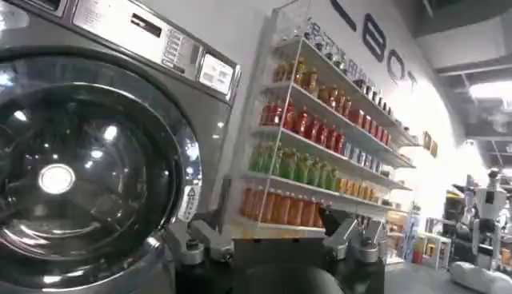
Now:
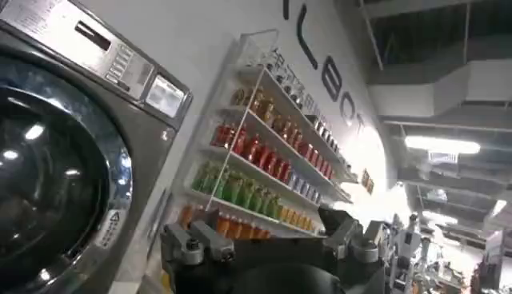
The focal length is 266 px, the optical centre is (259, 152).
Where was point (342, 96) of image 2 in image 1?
[388, 54]
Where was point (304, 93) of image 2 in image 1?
[346, 59]
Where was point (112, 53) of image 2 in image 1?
[164, 39]
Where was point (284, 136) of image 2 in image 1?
[332, 105]
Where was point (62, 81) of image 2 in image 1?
[127, 72]
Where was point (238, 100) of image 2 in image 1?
[280, 76]
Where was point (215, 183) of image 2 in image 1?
[271, 162]
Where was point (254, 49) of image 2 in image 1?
[288, 21]
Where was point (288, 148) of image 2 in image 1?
[338, 118]
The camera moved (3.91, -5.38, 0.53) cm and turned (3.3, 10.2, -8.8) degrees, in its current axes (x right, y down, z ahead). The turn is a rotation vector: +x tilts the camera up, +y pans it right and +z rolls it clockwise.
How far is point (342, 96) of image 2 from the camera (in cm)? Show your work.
Match in image 1: (388, 54)
Lens distortion: small
With the camera's turn undone = (388, 54) rotated by (-3.3, -10.2, 8.8) degrees = (343, 93)
Disparity in y = 93 − 96 = -3 px, too small to triangulate
Depth ≈ 416.1 cm
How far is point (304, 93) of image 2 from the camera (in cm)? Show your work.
Match in image 1: (346, 59)
Lens distortion: small
With the camera's turn undone = (346, 59) rotated by (-3.3, -10.2, 8.8) degrees = (306, 89)
Disparity in y = 89 − 93 = -4 px, too small to triangulate
Depth ≈ 318.0 cm
